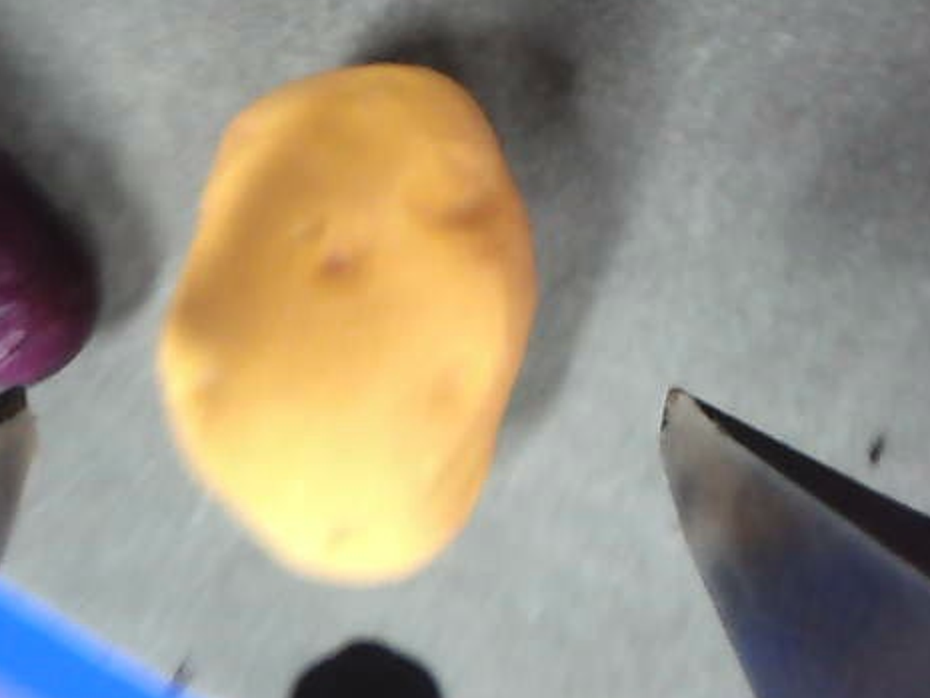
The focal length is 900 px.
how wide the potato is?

2.3 inches

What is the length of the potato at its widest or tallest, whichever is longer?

3.5 inches

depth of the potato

5.5 inches

